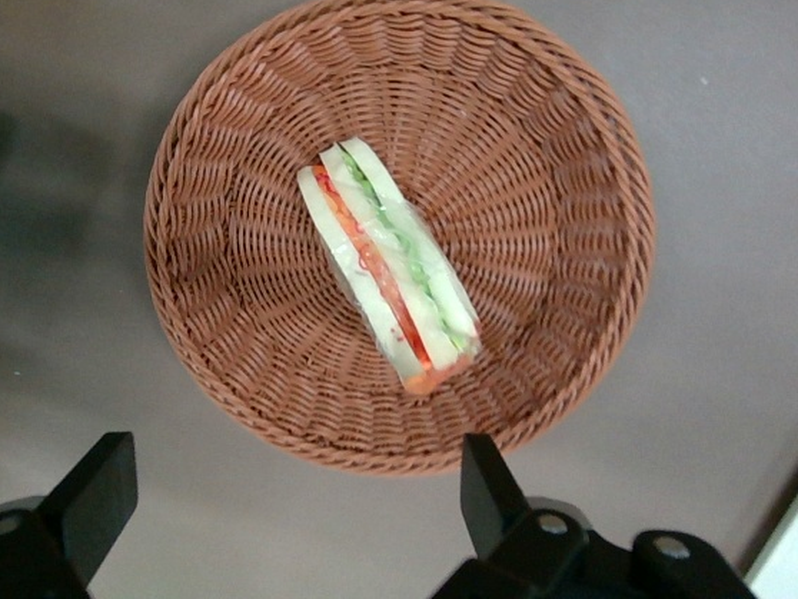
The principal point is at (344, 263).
State the position of the sandwich relative to the fingertips of the gripper as x, y, z values in mm, with the camera axes being x right, y down, z forward.
[33, -52, 120]

